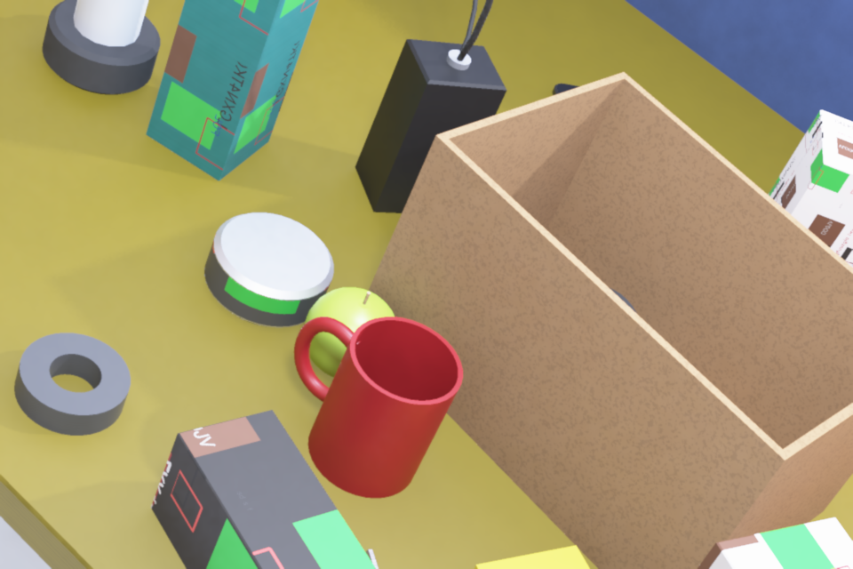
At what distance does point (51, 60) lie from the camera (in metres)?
1.240

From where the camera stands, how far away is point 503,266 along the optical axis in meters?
1.048

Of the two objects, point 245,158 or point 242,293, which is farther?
point 245,158

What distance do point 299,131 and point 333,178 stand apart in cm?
5.6

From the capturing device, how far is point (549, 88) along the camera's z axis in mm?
1467

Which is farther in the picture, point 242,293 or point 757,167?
point 757,167

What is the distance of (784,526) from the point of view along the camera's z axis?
110.5 centimetres

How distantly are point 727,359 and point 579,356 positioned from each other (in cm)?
20.8

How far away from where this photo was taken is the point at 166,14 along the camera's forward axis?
1351mm

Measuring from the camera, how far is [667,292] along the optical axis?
1214mm

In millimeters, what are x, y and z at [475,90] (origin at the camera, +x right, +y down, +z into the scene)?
(36, -140, 1194)

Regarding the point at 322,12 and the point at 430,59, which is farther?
the point at 322,12

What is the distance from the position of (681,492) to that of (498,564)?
0.388 ft

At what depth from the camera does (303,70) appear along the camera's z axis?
1.359 metres

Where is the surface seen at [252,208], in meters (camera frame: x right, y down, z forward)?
(-0.127, -0.056, 1.212)

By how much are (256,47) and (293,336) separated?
0.201m

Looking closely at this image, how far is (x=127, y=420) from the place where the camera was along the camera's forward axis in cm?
102.6

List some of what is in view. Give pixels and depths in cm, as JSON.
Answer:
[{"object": "can", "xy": [267, 269], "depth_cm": 111.6}]
